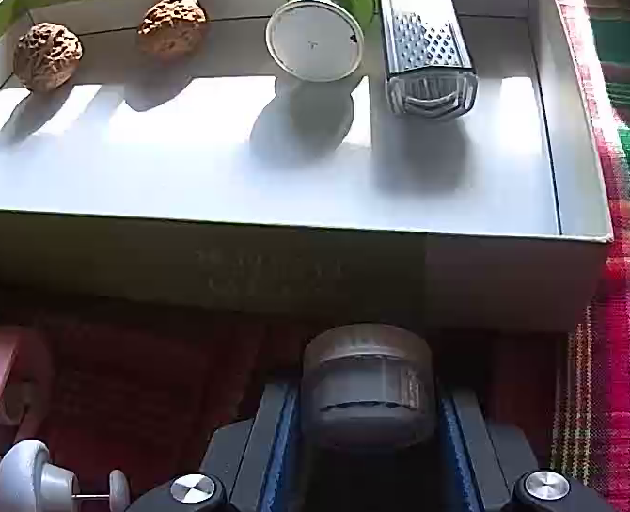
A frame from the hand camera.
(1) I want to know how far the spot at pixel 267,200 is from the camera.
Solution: 17.0 cm
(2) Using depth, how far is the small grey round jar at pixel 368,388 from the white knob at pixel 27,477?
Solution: 7.4 cm
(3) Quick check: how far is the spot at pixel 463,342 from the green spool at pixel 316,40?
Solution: 11.2 cm
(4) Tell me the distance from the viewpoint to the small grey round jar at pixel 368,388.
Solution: 10.5 cm
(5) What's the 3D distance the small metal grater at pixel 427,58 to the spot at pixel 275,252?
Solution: 8.4 cm
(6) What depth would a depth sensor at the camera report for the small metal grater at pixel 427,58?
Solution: 16.5 cm
